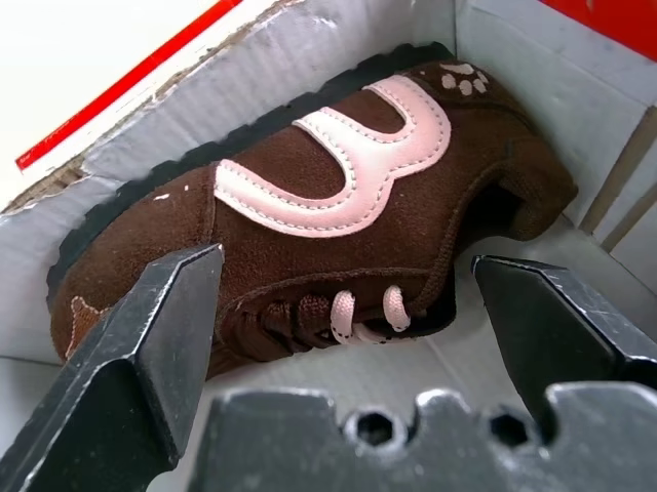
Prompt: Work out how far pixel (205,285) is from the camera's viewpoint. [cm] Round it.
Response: 9 cm

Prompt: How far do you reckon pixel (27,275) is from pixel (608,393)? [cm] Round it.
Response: 16 cm

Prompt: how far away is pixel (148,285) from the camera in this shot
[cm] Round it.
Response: 7 cm

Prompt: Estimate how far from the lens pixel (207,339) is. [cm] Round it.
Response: 9 cm

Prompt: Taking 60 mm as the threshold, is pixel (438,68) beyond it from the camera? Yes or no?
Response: yes

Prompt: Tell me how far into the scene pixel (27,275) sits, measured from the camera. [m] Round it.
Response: 0.13 m

